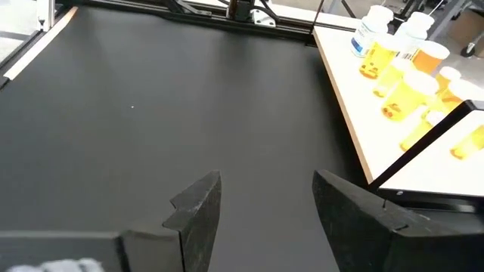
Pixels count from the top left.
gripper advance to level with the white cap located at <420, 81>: 24.5 cm
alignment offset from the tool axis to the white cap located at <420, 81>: 23.5 cm to the right and 0.9 cm up
